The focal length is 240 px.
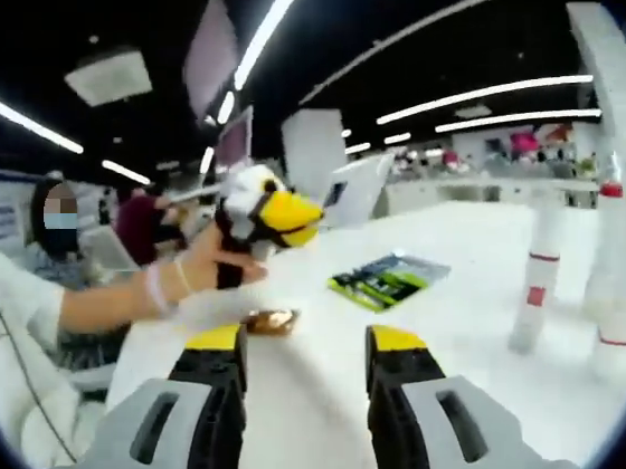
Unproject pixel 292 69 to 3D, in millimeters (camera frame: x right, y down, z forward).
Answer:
(-315, -2595, 3083)

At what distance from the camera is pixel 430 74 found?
3053mm

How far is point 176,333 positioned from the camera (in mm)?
237

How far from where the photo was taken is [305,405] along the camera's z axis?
5.40 inches

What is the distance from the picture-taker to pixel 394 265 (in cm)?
36.9

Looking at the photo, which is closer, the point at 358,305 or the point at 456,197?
the point at 358,305

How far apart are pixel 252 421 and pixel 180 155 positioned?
5451 millimetres

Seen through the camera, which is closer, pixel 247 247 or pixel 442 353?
pixel 442 353

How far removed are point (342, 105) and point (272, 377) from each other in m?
5.215

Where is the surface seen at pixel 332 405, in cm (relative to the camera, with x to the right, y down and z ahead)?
(1.4, 12.0, 13.4)

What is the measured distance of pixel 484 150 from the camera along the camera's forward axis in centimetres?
378.0

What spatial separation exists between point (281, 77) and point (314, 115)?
119.4 centimetres

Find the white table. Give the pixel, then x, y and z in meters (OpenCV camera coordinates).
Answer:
(444,326), at (0.129, 0.092, 0.195)

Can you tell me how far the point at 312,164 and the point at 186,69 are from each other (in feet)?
12.088

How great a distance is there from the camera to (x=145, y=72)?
63.95 inches

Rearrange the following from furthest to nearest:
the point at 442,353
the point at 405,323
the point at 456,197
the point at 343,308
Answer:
the point at 456,197 → the point at 343,308 → the point at 405,323 → the point at 442,353

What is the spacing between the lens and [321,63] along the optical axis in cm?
294.6

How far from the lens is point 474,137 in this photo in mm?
3913
